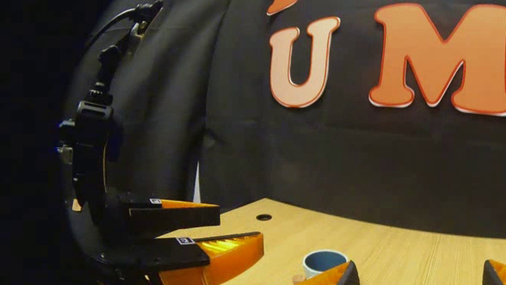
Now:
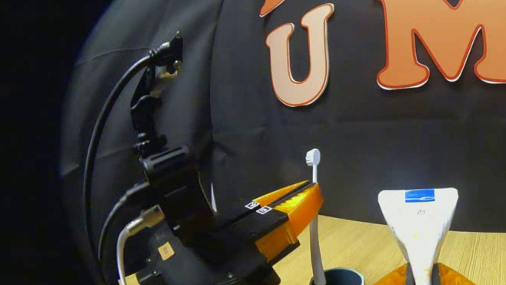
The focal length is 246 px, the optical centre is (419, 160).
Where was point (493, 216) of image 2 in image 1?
[455, 222]
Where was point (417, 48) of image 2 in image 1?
[407, 73]
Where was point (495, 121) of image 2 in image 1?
[463, 142]
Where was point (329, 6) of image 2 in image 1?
[335, 20]
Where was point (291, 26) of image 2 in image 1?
[296, 31]
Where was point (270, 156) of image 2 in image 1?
[258, 149]
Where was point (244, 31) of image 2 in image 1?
[249, 26]
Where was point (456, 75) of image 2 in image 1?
[436, 101]
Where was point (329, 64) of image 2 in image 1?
[328, 74]
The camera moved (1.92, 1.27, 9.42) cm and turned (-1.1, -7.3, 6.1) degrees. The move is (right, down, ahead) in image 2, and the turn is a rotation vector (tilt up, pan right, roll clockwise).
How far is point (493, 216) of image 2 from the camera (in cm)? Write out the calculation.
Match in image 1: (455, 222)
Lens distortion: too large to triangulate
Depth by eye ≈ 51.9 cm
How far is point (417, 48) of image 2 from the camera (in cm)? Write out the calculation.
Match in image 1: (407, 73)
Lens distortion: too large to triangulate
Depth by eye ≈ 44.9 cm
